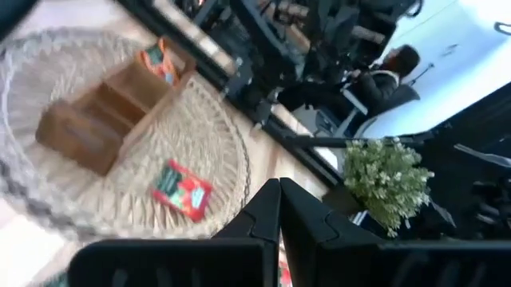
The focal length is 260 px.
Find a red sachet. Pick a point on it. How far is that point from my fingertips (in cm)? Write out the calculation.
Where the fingertips would meet: pixel (281, 191), depth ~ 11.0 cm
Red sachet: pixel (181, 191), depth ~ 34.8 cm
Ahead = object depth - fingertip depth = 34.8 - 11.0 = 23.8 cm
Right of the fingertips ~ -11.2 cm
Down from the fingertips ~ 4.2 cm
Distance = sqrt(ahead**2 + right**2 + down**2) = sqrt(23.8**2 + (-11.2)**2 + 4.2**2) = 26.6 cm
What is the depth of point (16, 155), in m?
0.249
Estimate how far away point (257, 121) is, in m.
0.587
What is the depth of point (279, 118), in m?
0.661
